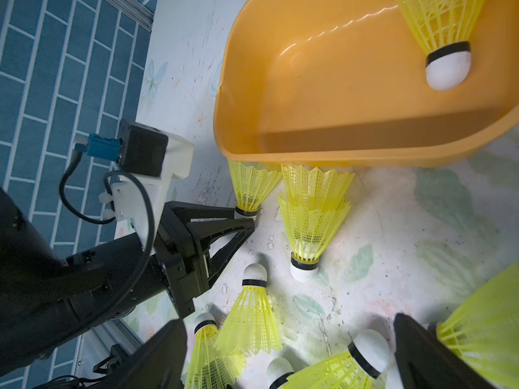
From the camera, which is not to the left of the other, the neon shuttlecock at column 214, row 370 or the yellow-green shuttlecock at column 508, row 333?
The yellow-green shuttlecock
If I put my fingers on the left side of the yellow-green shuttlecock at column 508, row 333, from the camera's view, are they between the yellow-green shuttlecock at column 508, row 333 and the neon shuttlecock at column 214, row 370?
Yes
